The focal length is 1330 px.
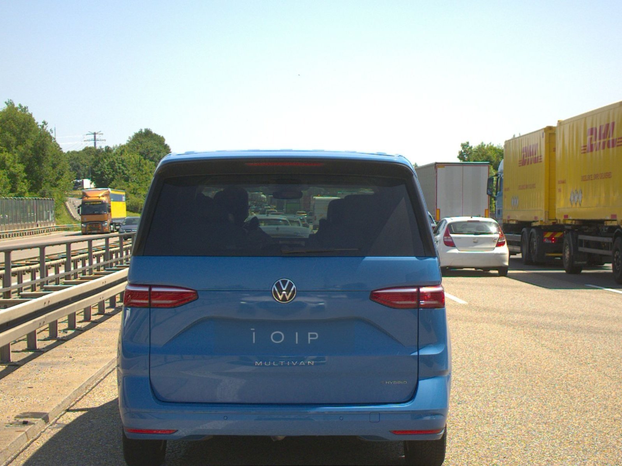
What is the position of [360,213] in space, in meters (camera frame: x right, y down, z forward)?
(0.27, -0.11, 7.20)

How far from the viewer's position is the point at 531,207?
1628 inches

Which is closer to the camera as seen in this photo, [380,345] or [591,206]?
[380,345]

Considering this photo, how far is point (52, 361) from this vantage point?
42.4 ft

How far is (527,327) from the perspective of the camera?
18294 mm

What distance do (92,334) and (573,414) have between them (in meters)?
7.39

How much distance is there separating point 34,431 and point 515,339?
8.79m

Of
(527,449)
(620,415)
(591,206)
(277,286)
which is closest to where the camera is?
(277,286)

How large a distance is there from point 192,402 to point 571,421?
393 cm

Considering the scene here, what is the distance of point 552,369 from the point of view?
1321 cm

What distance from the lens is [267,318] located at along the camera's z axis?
279 inches

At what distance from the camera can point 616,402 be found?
10896 millimetres

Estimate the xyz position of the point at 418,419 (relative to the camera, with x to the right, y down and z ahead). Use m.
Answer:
(0.57, 0.98, 7.05)

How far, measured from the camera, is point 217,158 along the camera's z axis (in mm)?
7438

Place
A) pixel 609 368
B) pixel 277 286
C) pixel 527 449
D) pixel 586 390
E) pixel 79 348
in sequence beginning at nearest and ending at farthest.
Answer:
pixel 277 286
pixel 527 449
pixel 586 390
pixel 609 368
pixel 79 348

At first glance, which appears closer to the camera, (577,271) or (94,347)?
(94,347)

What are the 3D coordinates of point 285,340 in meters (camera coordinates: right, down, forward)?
(-0.13, 0.57, 7.07)

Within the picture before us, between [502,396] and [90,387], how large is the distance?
11.3 ft

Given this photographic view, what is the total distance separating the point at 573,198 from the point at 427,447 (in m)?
28.6

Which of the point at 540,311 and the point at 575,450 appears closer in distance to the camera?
the point at 575,450

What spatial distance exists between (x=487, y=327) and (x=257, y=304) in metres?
11.7

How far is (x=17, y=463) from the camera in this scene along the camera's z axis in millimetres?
8015

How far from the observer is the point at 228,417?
276 inches
